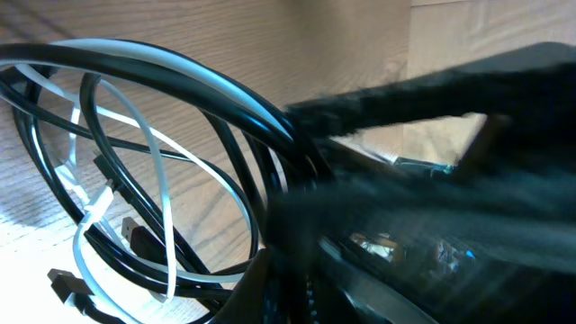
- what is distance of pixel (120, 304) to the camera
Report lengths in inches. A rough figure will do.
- 9 inches
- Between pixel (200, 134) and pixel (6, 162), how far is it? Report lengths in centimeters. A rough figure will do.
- 14 centimeters
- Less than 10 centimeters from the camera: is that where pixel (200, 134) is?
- no
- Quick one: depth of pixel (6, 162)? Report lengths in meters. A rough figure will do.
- 0.17 meters
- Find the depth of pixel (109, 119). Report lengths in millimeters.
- 215 millimeters
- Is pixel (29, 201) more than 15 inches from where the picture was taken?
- no
